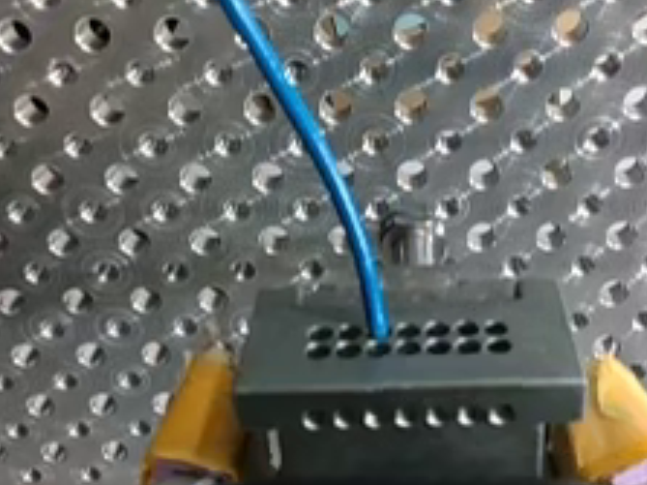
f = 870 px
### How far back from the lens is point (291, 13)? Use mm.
222

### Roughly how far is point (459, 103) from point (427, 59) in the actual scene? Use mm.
15

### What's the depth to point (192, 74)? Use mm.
231

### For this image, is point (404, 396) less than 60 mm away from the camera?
No.

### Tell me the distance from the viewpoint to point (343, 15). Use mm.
221

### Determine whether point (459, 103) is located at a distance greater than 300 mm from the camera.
No.

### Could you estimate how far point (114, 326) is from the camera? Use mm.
275

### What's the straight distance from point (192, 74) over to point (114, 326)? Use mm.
88

